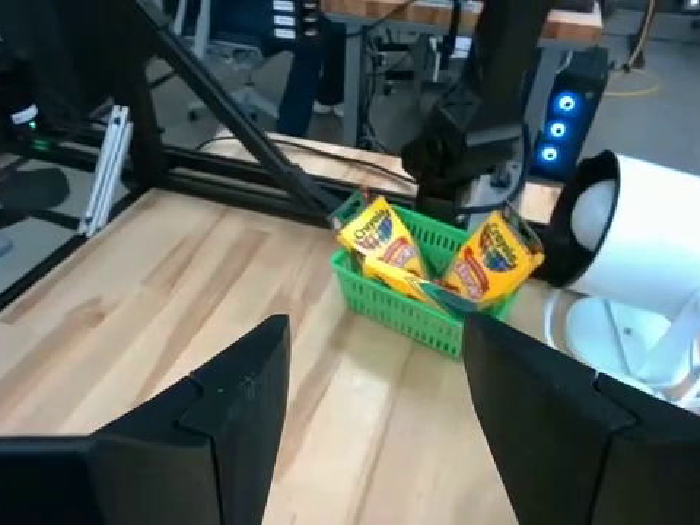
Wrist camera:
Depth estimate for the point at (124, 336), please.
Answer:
42.3 cm
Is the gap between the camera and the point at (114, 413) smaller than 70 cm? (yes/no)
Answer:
yes
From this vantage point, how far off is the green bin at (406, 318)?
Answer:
41.0 cm
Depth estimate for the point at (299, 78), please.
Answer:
178.2 cm
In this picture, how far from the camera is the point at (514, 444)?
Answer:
8.5 cm
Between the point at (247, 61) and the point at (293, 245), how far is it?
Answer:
140.3 cm
